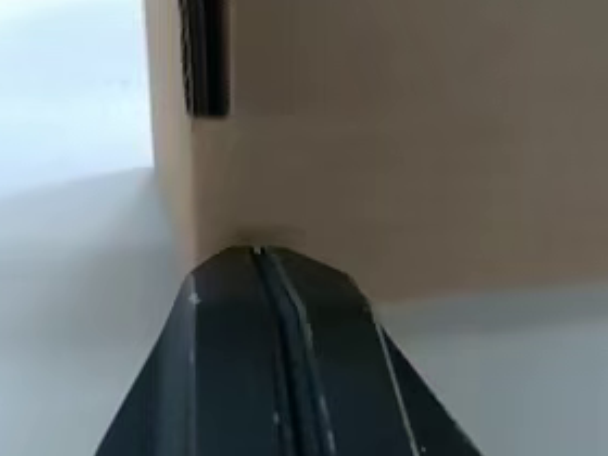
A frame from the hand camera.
Operator: Depth comparison between the spot at <426, 242> and the spot at <357, 404>: which is farther?
Robot: the spot at <426, 242>
Operator: What's the distance from my viewpoint to the spot at <211, 27> in centimeters?
Robot: 7.5 centimetres
Operator: How far from the camera would you say the spot at <463, 3> is in centimeters?
Robot: 7.8 centimetres
Operator: Which of these two is further from the camera: the spot at <389, 150>, the spot at <437, 450>?
Robot: the spot at <389, 150>
